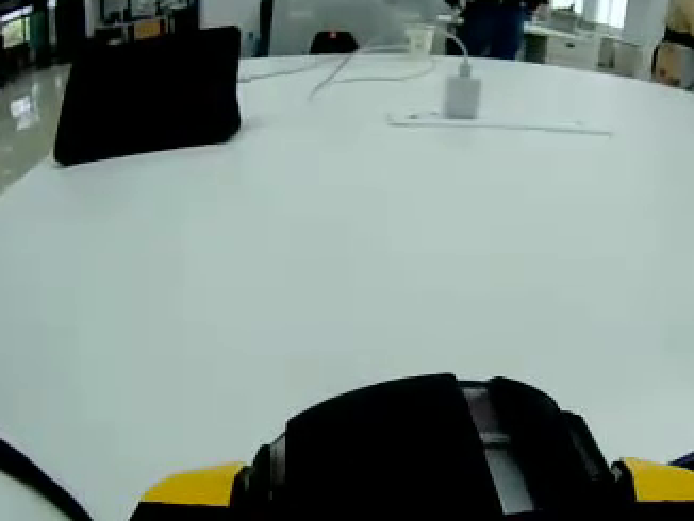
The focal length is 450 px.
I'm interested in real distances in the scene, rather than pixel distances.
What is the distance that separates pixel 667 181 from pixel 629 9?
627.1 centimetres

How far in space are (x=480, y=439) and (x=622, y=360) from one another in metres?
0.165

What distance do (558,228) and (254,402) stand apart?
0.240 m

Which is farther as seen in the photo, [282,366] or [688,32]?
[688,32]

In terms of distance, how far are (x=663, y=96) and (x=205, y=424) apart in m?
1.141

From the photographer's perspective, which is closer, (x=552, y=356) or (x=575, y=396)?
(x=575, y=396)

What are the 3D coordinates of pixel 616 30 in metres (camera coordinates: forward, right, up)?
(4.614, 3.396, 3.115)

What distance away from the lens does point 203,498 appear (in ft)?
0.283

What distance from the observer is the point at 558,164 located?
408 millimetres

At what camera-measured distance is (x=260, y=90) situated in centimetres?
67.2

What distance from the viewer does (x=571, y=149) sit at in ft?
1.463

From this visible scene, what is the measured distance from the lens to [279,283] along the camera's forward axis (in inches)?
9.99

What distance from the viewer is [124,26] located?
15.474ft

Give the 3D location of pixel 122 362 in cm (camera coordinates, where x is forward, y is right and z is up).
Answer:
(20.4, -11.5, -5.0)

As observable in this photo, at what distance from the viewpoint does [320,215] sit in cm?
31.9

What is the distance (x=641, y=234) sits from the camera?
0.953 ft

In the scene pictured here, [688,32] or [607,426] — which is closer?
[607,426]
